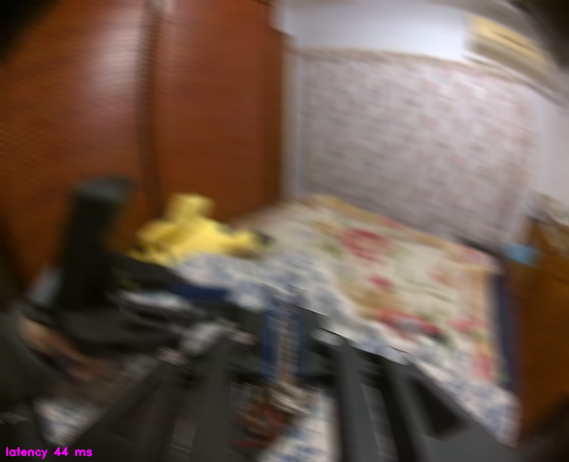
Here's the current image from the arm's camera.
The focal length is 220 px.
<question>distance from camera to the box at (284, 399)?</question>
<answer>17.9 cm</answer>
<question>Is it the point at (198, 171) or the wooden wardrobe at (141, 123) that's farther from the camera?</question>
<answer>the point at (198, 171)</answer>
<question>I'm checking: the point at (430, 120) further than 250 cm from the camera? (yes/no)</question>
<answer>no</answer>
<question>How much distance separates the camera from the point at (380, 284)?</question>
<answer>77.0 cm</answer>
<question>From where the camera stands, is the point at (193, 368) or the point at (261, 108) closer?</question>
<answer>the point at (193, 368)</answer>
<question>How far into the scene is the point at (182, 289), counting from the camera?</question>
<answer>17.6 cm</answer>
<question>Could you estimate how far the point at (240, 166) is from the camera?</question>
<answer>114.3 cm</answer>
